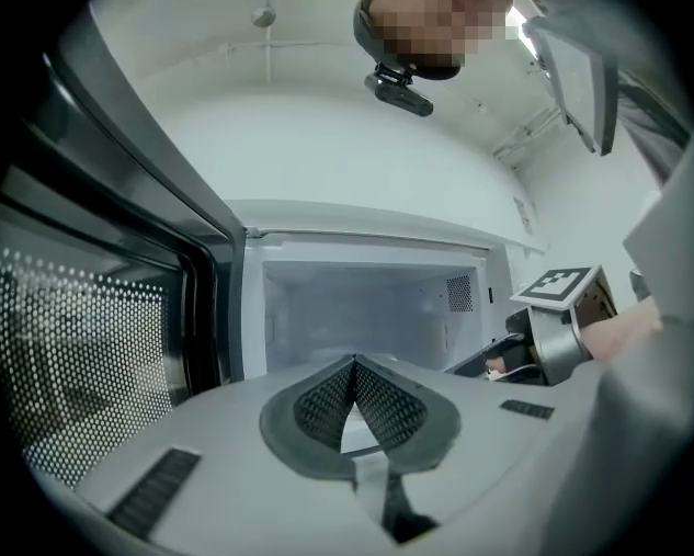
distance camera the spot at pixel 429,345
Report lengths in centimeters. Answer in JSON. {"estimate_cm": 29.6}
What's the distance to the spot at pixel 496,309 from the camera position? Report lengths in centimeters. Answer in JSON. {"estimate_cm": 19.8}
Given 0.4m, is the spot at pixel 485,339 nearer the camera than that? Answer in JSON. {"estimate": true}
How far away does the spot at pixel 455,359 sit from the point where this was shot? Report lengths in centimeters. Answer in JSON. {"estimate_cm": 23.2}
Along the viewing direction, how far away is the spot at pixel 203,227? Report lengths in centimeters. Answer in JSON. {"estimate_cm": 7.4}
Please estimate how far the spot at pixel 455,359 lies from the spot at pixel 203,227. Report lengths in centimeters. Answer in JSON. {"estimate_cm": 34.7}
